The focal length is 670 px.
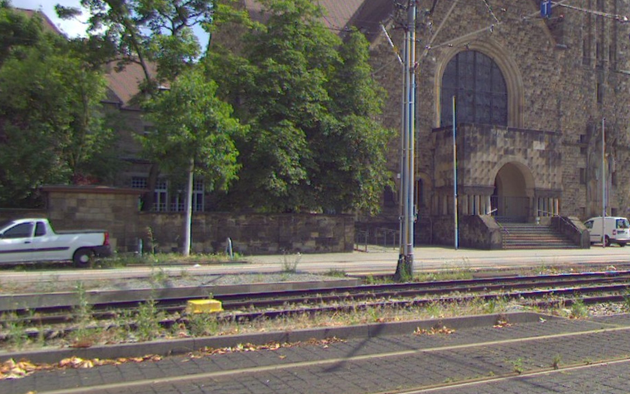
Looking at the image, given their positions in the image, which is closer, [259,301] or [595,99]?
[259,301]

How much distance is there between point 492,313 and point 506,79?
123 ft

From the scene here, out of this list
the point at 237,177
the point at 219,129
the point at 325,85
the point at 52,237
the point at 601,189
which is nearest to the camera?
the point at 52,237

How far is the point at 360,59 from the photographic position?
3310 centimetres

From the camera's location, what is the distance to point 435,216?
131 ft

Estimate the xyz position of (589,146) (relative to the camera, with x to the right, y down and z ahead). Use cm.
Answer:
(1960, -346, 4562)

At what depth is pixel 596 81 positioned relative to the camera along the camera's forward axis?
152 ft

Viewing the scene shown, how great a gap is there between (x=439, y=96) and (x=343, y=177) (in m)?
13.6

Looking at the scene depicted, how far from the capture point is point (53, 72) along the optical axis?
32.7 metres

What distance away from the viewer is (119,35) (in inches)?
1161

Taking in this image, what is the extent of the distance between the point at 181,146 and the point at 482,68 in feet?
79.0

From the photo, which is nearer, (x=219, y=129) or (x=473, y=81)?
(x=219, y=129)

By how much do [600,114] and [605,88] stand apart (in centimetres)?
200

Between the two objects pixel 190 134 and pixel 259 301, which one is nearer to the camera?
pixel 259 301

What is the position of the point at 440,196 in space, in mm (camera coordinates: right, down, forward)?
(7532, -62, 39695)

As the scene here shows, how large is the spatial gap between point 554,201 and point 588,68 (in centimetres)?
973

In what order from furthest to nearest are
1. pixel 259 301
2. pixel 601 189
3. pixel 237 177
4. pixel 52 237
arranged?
1. pixel 601 189
2. pixel 237 177
3. pixel 52 237
4. pixel 259 301

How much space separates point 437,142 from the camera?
39766mm

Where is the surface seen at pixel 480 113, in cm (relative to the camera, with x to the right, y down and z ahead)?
(1084, -528, 4320)

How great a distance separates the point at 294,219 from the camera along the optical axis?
3069 centimetres

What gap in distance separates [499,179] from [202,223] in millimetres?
20869

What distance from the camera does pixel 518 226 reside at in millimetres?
37672

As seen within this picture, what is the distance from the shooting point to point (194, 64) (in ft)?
92.8
